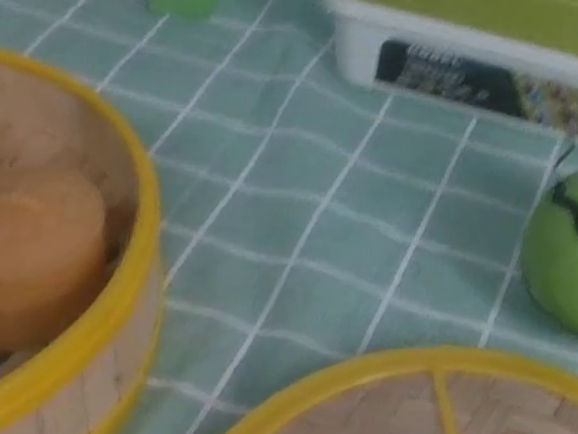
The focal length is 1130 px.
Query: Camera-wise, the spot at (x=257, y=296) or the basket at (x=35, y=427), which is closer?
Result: basket at (x=35, y=427)
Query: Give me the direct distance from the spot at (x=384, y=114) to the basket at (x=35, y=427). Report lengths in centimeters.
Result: 28.8
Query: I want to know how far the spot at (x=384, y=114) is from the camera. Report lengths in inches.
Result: 25.0
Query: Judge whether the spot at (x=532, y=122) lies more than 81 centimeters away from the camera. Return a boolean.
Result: false
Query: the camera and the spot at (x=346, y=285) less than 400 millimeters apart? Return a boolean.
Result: false
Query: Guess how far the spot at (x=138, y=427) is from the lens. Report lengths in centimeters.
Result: 47.9
